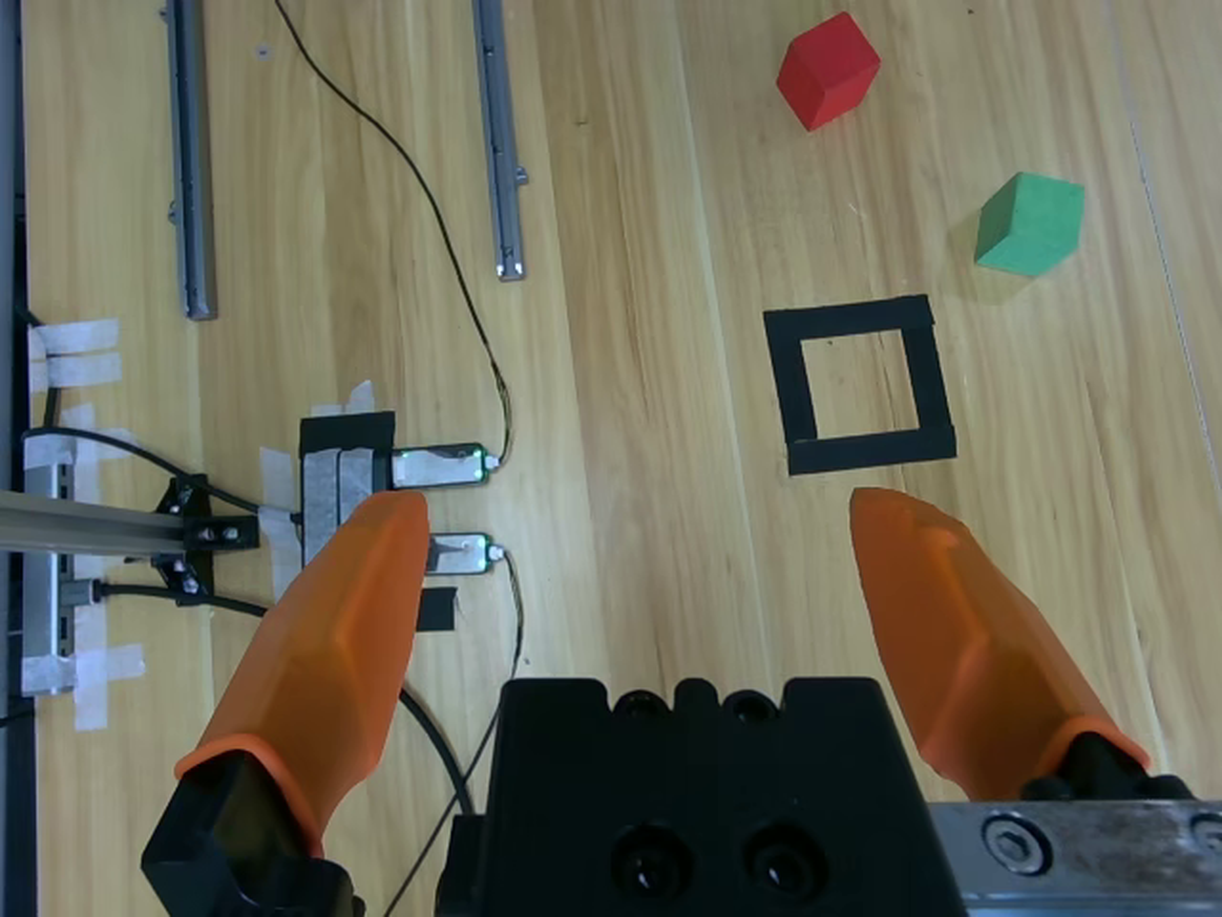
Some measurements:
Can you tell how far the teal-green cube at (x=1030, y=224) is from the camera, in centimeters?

42.2

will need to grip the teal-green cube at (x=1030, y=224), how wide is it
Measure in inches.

2.2

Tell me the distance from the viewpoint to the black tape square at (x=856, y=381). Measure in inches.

17.7

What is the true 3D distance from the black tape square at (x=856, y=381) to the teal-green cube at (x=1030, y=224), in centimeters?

12.8

